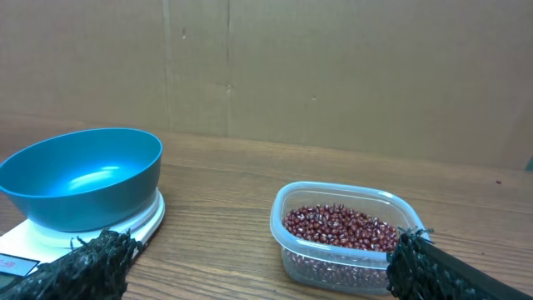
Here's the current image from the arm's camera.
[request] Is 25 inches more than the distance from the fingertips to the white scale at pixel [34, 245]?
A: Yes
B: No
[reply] A: Yes
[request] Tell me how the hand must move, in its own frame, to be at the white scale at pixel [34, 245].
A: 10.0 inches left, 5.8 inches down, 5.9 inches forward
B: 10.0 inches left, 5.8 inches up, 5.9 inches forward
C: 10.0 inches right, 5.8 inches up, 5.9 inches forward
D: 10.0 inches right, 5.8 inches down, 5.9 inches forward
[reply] A: 10.0 inches left, 5.8 inches down, 5.9 inches forward
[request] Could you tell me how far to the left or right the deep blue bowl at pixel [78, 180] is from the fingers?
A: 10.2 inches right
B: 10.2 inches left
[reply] B: 10.2 inches left
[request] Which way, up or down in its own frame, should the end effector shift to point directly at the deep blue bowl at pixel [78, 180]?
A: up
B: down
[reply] B: down
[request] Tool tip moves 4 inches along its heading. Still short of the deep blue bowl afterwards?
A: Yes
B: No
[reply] A: Yes
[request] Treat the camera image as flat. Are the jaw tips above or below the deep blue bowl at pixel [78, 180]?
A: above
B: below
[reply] B: below
